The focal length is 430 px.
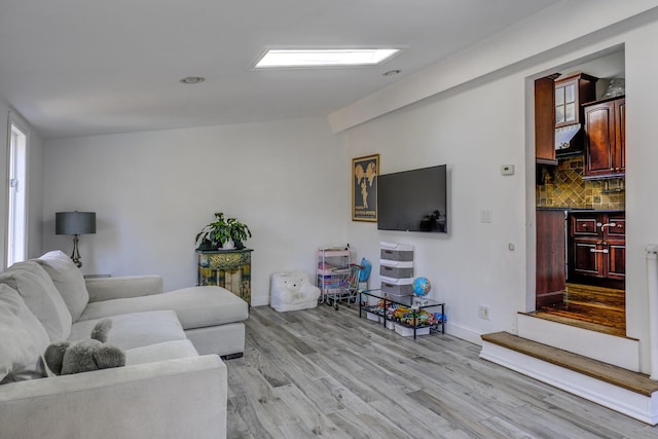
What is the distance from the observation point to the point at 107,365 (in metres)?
1.69

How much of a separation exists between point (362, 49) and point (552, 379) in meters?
2.76

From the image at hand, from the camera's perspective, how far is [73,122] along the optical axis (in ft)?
13.6

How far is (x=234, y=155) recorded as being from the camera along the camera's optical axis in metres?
5.60

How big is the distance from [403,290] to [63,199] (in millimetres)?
3974

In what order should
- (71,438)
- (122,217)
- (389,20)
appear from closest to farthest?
(71,438) → (389,20) → (122,217)

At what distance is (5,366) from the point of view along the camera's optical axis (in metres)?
1.46

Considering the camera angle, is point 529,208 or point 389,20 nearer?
point 389,20

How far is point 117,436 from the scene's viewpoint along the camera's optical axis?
1.54m

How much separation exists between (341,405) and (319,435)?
1.28 ft

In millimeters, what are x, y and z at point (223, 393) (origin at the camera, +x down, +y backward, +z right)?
(717, -1762, -435)

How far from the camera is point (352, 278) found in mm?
5855

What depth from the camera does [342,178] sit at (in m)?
6.22

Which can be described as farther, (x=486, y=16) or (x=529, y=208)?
(x=529, y=208)

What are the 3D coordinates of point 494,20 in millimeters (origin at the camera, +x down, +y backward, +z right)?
(-1392, -2980, 1152)

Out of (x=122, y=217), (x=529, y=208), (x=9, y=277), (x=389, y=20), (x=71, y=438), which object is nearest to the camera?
(x=71, y=438)

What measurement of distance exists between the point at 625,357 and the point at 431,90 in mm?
2728

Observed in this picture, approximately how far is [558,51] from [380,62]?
135cm

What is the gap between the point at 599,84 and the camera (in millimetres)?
5594

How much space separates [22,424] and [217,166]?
4.34 metres

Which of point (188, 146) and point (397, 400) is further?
point (188, 146)

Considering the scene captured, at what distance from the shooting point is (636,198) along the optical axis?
2.73 meters

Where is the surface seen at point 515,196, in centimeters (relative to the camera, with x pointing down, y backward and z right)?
(-19, -358, 156)
